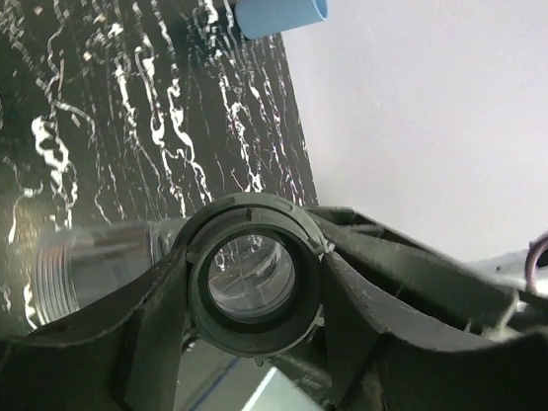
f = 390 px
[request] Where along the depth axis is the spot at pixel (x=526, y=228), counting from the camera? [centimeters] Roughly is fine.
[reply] Its depth is about 73 cm.
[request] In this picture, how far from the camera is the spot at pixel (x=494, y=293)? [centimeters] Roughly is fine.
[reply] I'd say 18 cm.
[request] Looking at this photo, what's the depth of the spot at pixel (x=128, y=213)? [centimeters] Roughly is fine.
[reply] 36 cm or so.
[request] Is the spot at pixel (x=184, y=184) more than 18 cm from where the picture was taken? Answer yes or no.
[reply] yes
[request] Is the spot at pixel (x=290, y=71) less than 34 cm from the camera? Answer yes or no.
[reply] no
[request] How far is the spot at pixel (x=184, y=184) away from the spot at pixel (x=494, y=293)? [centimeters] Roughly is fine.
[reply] I get 33 cm.
